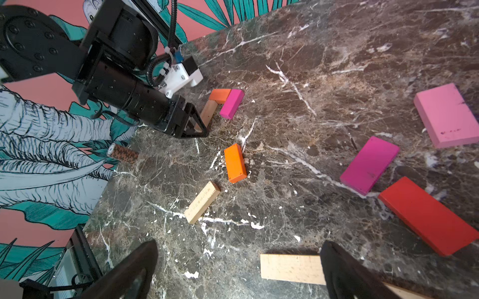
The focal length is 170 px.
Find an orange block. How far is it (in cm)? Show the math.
Pixel: (234, 163)
Opposite edges: (231, 145), (239, 181)
Size in pixels = sqrt((239 - 231)**2 + (181 - 145)**2) = 37 px
True size ~ 6.3 cm
Distance = focal length * true size / size in pixels = 170 * 6.3 / 37 = 28.9 cm
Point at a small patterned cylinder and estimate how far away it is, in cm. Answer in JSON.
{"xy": [121, 154], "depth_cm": 47.9}
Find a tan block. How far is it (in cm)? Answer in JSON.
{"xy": [290, 269], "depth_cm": 19.2}
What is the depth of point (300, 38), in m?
0.34
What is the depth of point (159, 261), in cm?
31.7
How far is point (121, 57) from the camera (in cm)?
23.8
